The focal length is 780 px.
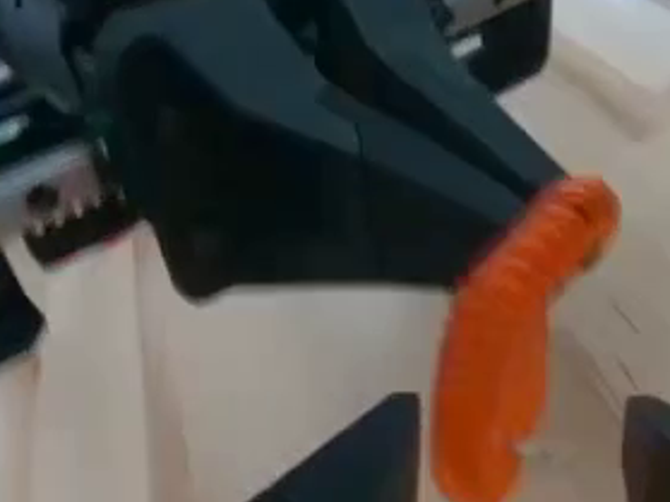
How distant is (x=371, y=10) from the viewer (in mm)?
148

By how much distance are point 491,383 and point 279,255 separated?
5.9 cm

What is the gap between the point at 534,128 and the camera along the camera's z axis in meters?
0.324

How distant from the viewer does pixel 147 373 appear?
31.4cm

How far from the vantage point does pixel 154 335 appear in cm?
33.1

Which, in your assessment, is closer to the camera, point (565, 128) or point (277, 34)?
point (277, 34)

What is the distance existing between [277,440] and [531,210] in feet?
0.537

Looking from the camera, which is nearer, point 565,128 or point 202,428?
point 202,428

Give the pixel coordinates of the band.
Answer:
[505,363]

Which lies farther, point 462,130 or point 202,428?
point 202,428

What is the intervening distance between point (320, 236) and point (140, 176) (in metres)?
0.033

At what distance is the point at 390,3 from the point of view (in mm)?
150

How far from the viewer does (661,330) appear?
0.218m

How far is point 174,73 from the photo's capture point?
0.445ft

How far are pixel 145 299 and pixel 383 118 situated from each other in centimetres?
24.5

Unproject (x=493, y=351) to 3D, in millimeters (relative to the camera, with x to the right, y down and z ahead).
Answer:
(21, 13, 101)

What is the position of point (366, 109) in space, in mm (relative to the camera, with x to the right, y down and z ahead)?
(6, -24, 133)

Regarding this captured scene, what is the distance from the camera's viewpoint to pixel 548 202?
0.113 meters
